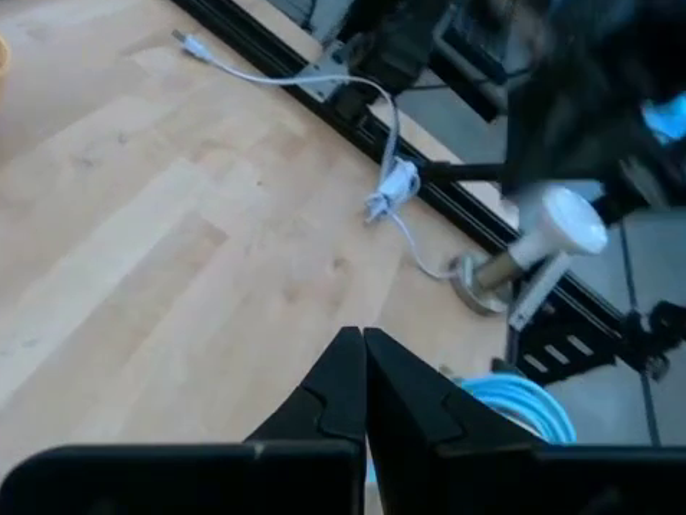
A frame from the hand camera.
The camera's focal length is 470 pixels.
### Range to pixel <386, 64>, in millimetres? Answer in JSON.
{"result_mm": 634}

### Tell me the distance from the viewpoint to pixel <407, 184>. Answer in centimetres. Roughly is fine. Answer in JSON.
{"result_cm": 64}

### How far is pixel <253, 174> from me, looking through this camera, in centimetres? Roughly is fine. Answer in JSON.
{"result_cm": 54}

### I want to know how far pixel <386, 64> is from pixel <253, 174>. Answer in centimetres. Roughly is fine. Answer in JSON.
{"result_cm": 25}

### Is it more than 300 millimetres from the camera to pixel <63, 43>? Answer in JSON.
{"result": true}

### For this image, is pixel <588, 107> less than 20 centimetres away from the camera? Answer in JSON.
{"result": false}

